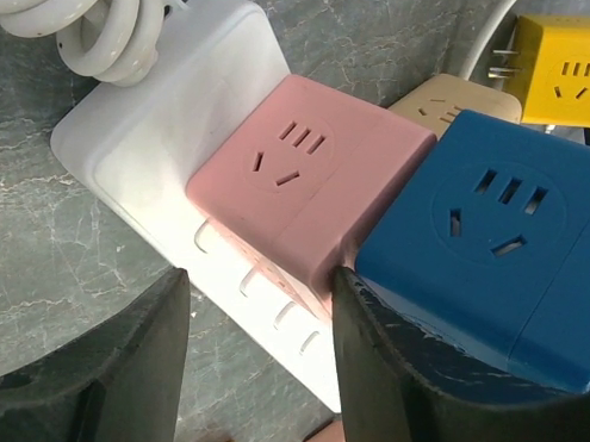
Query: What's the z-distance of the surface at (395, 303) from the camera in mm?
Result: Roughly 131 mm.
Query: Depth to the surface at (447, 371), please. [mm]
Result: It's roughly 78 mm from the lens.
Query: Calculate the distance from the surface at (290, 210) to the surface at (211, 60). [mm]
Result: My estimate is 52 mm.
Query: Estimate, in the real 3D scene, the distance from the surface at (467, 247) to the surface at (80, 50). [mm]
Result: 113 mm or so.
